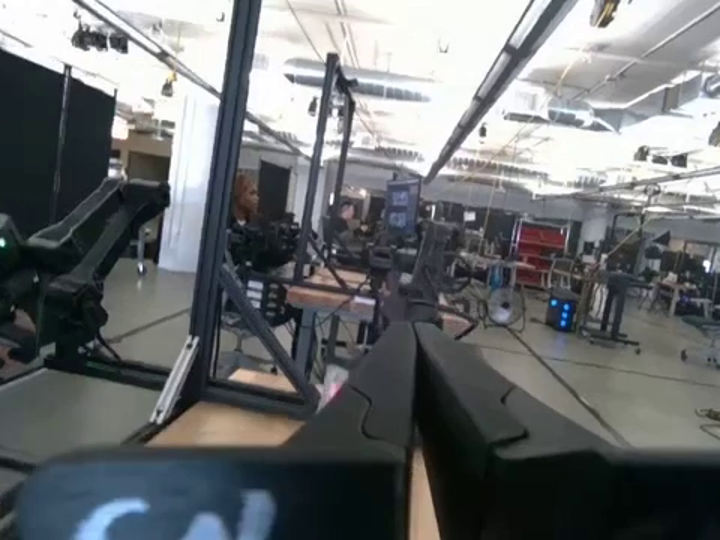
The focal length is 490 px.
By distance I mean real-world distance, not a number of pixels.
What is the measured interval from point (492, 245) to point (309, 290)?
10.258 ft

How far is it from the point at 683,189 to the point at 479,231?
6.505 ft

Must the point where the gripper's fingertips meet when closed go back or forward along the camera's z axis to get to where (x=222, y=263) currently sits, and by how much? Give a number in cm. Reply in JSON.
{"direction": "forward", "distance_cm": 71.8}

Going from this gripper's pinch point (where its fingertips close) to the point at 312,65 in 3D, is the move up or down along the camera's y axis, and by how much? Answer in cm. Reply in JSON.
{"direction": "up", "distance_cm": 193.4}

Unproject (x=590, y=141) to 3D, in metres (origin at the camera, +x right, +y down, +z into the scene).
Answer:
(2.217, -1.238, 4.663)

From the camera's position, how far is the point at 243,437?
0.739 metres

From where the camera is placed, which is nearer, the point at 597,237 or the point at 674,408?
the point at 674,408

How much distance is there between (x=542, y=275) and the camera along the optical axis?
4.796 m

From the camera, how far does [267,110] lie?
4.627 m

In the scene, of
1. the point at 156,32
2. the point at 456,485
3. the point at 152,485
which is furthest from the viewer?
the point at 156,32

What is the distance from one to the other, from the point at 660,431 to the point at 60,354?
3.273 m

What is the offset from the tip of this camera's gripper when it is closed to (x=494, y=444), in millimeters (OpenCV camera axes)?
(6, 4, -50)

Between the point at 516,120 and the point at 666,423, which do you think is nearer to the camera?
the point at 666,423

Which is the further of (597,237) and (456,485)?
(597,237)

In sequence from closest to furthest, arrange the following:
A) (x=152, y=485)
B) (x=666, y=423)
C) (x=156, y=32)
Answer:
(x=152, y=485), (x=666, y=423), (x=156, y=32)

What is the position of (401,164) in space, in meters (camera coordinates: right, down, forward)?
(0.413, -1.064, 4.883)

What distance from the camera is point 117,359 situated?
900mm

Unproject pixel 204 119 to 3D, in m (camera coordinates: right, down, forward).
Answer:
(-1.489, -1.448, 4.637)

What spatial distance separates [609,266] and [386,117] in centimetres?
261.1

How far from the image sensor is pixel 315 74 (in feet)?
14.857

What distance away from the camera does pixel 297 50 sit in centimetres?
451.4

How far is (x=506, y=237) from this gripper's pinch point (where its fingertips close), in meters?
4.951

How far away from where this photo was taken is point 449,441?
0.243 ft

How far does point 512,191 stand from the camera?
486.7 centimetres

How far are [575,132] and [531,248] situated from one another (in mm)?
1177

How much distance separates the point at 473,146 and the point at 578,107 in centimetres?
103.3

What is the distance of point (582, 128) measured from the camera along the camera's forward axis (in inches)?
182.30
